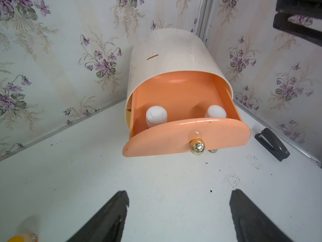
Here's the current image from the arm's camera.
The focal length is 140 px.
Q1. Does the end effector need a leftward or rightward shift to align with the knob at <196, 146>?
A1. Right.

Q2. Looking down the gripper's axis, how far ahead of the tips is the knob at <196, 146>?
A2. Approx. 0.093 m.

